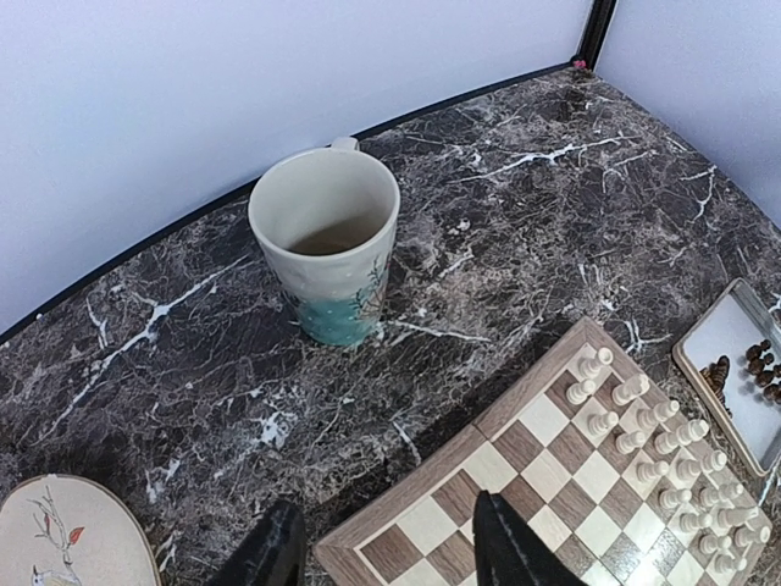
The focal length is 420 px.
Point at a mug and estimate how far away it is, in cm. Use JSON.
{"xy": [323, 206], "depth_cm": 29.9}
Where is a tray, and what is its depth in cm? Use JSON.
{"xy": [736, 322], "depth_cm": 35.0}
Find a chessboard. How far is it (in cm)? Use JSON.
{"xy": [532, 451], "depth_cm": 27.4}
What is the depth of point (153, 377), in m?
0.33
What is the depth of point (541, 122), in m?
0.51
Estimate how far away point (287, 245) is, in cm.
30.1
